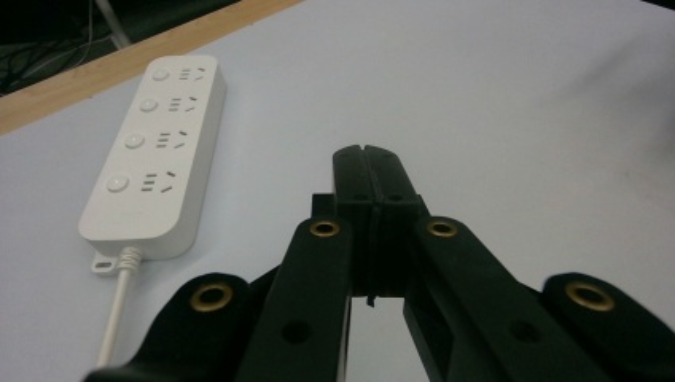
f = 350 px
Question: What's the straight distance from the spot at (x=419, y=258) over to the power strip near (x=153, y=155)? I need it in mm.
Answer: 251 millimeters

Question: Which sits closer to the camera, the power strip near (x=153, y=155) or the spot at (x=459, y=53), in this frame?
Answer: the power strip near (x=153, y=155)

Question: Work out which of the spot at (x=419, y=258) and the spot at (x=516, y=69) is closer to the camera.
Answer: the spot at (x=419, y=258)

